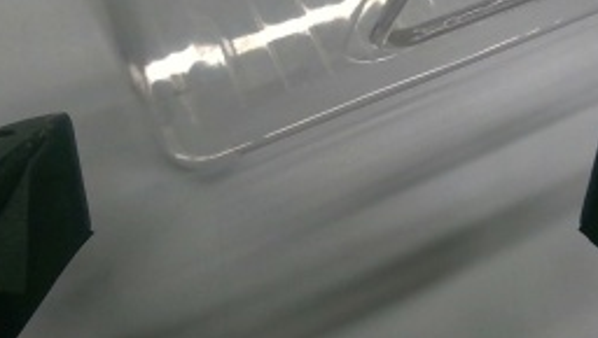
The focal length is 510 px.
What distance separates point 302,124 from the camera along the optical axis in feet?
0.372

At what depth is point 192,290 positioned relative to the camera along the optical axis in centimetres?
10.2

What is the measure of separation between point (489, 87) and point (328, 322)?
68 millimetres

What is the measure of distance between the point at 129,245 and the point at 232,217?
0.021 meters

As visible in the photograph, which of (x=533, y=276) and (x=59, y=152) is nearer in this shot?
(x=59, y=152)

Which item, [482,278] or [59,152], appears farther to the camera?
[482,278]

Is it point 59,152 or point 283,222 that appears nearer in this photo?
point 59,152

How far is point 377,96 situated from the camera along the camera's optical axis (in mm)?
117

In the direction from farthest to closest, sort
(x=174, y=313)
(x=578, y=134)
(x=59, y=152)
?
(x=578, y=134) > (x=174, y=313) > (x=59, y=152)

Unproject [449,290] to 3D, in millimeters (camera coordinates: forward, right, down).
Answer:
(110, 33, 26)

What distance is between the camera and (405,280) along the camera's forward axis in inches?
4.28

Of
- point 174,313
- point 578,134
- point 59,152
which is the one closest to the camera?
point 59,152

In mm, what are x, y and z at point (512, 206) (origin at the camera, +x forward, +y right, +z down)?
(116, 50, 9)

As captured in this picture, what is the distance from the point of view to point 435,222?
0.113m

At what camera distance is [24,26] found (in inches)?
4.32

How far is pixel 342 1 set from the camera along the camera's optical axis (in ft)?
0.399

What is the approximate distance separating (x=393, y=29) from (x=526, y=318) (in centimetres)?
7.3

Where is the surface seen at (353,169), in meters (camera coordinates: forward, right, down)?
(0.113, 0.012, 0.000)

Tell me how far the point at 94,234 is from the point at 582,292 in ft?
0.352

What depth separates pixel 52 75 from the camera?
108 mm

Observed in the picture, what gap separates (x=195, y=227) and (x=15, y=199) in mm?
40

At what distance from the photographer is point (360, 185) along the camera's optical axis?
0.368 feet
